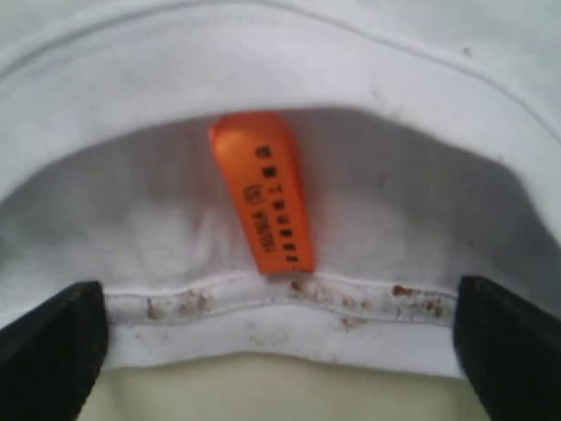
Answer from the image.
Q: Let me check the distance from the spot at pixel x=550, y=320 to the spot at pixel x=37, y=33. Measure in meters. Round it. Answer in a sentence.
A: The straight-line distance between the spot at pixel x=550, y=320 and the spot at pixel x=37, y=33 is 0.12 m.
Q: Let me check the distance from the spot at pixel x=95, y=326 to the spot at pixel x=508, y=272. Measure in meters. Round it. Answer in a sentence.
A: The straight-line distance between the spot at pixel x=95, y=326 and the spot at pixel x=508, y=272 is 0.10 m.
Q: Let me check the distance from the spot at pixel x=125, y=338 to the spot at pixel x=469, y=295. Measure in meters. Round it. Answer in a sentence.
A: The straight-line distance between the spot at pixel x=125, y=338 and the spot at pixel x=469, y=295 is 0.09 m.
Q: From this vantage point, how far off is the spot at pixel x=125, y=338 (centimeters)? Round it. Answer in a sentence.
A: From the lens, the spot at pixel x=125, y=338 is about 13 cm away.
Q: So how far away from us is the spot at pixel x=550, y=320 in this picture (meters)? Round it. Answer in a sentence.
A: Along the camera's viewing axis, the spot at pixel x=550, y=320 is 0.09 m out.
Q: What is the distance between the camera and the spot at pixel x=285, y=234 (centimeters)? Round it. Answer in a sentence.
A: From where the picture was taken, the spot at pixel x=285, y=234 is about 11 cm away.
